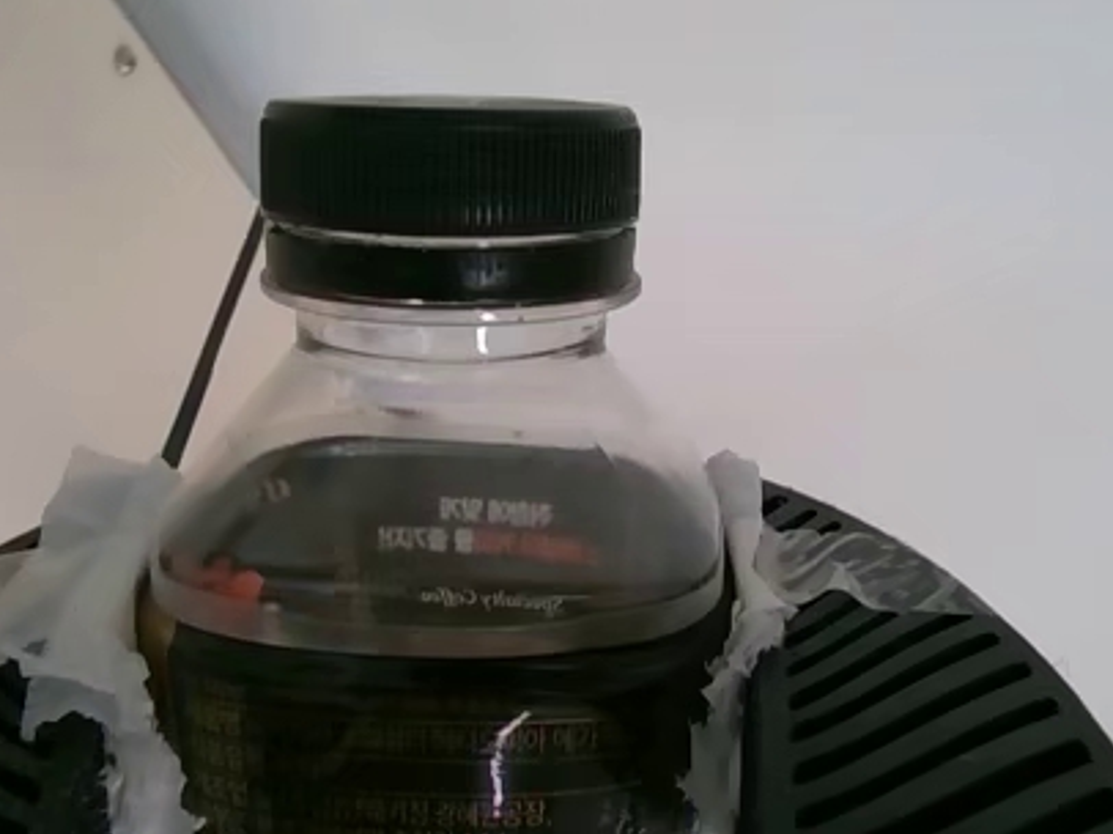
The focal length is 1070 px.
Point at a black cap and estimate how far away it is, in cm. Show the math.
Pixel: (464, 179)
Endpoints: (450, 100), (450, 303)
Size in pixels = 303 - 100 = 203 px
Actual size ≈ 1.7 cm
Distance = focal length × actual size / size in pixels = 1070 × 1.7 / 203 = 9.0 cm
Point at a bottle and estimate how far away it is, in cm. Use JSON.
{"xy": [434, 624], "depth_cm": 9.0}
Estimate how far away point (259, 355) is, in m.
0.770
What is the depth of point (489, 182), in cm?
9.3
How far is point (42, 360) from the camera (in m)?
0.565
